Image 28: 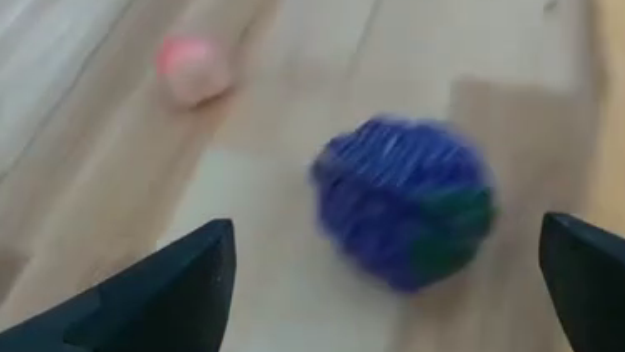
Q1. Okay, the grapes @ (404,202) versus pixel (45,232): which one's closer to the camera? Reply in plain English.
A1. Between the grapes @ (404,202) and pixel (45,232), the one closer to the camera is the grapes @ (404,202).

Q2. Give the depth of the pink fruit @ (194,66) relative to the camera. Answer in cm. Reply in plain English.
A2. Looking through the camera, the pink fruit @ (194,66) is about 21.0 centimetres away.

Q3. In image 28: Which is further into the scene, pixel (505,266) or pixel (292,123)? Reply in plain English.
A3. In terms of distance to the camera, between pixel (505,266) and pixel (292,123) the larger belongs to pixel (292,123).

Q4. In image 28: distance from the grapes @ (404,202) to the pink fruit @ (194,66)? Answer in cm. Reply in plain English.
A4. From the grapes @ (404,202) to the pink fruit @ (194,66) it is 11.2 centimetres.

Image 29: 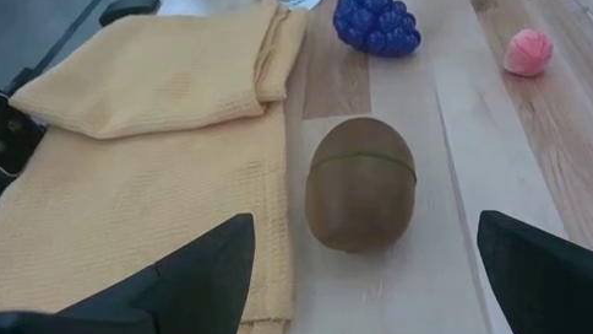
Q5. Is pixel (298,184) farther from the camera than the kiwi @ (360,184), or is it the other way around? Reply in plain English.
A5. Checking pixel (298,184) against the kiwi @ (360,184), the farther from the camera turns out to be pixel (298,184).

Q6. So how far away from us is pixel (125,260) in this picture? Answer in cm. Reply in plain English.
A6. The image puts pixel (125,260) at a depth of 21.2 centimetres.

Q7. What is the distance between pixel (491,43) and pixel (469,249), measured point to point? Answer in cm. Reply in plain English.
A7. The 3D distance between pixel (491,43) and pixel (469,249) comes to 16.9 centimetres.

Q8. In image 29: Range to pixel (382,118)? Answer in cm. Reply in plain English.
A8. Pixel (382,118) is at a depth of 25.0 centimetres.

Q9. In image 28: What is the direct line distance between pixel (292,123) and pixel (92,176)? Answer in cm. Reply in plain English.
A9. A string stretched from pixel (292,123) to pixel (92,176) would measure 8.1 centimetres.

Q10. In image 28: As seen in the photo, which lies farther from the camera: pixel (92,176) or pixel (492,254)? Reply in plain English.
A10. Comparing pixel (492,254) and pixel (92,176), the more distant object is pixel (92,176).

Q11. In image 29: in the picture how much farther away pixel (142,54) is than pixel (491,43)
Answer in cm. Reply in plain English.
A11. Compared with pixel (491,43), pixel (142,54) is farther from the lens by 4.8 centimetres.

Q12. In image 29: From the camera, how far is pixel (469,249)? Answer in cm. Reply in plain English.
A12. The image puts pixel (469,249) at a depth of 18.2 centimetres.

